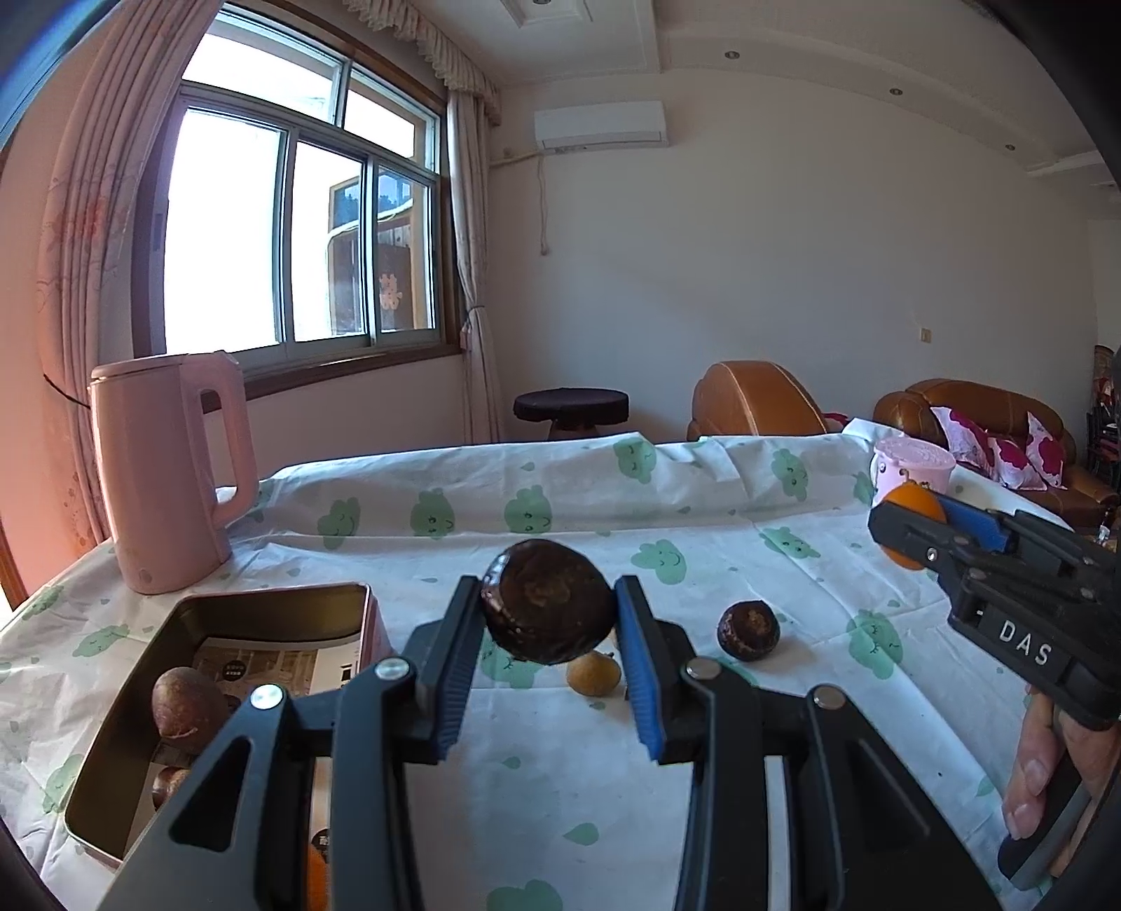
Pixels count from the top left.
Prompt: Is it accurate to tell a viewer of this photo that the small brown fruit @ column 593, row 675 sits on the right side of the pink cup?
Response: no

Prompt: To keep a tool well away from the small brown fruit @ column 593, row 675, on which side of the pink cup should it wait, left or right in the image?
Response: right

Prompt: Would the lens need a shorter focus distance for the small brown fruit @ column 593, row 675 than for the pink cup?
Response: yes

